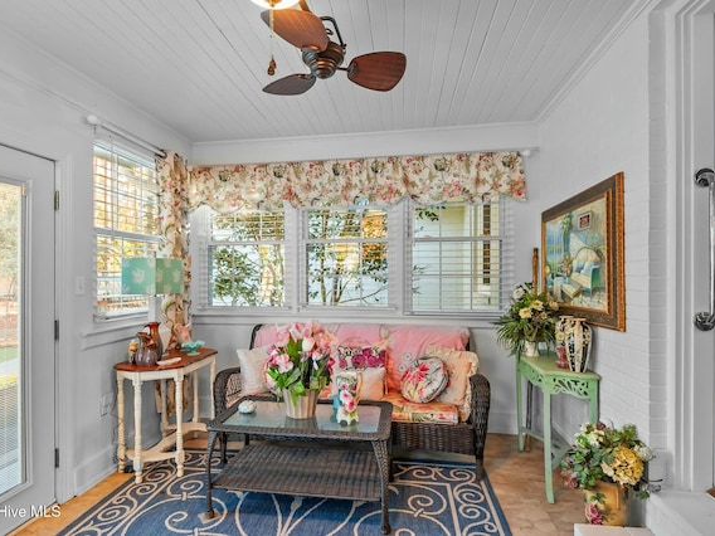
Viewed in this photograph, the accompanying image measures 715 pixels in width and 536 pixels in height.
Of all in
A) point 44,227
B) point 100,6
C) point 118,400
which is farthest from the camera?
point 118,400

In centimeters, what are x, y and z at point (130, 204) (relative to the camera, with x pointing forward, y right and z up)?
(317, -177, 49)

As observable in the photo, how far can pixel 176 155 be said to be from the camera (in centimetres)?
355

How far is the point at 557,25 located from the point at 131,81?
2.60 m

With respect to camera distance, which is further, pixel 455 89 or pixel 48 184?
pixel 455 89

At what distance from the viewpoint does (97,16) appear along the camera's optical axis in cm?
203

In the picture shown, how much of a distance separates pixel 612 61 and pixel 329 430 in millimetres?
2598

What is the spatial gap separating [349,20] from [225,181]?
2266 millimetres

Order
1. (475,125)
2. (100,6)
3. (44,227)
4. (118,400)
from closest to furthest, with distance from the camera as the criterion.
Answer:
(100,6) < (44,227) < (118,400) < (475,125)

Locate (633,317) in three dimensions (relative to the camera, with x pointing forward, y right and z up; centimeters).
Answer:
(214, 141, -25)

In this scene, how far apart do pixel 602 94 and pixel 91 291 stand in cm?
346

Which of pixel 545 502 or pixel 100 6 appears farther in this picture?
pixel 545 502

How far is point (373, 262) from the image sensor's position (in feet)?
12.8

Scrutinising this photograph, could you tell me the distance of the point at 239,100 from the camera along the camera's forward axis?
3.03m

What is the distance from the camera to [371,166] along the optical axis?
379 cm

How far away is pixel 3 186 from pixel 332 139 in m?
2.48

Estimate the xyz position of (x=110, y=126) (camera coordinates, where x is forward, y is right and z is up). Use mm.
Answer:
(2844, -1730, 989)

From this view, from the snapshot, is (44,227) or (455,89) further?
(455,89)

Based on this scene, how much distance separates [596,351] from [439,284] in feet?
4.82

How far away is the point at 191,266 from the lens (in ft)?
13.3

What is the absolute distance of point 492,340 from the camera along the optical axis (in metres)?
3.67

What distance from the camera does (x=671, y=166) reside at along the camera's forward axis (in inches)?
78.0

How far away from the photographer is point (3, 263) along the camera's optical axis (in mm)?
2151
